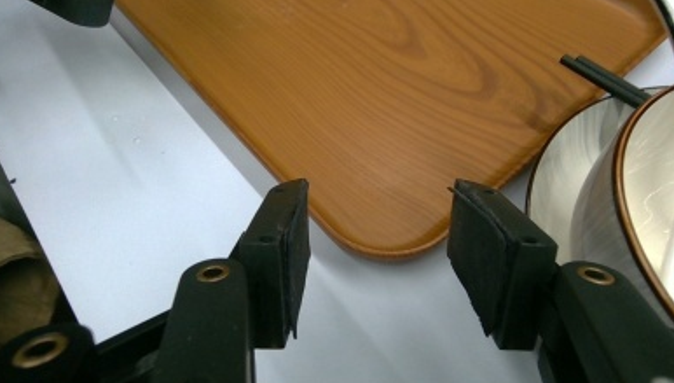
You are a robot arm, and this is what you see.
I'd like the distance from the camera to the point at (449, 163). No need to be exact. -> Estimated at 0.18 meters.
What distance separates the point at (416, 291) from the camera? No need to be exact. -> About 0.15 meters from the camera.
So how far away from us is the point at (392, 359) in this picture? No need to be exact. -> It's about 0.14 meters away.
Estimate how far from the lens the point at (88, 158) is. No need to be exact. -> I'd say 0.19 meters.
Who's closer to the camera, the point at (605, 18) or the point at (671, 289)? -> That's the point at (671, 289).
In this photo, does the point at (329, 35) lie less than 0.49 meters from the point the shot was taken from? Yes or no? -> yes
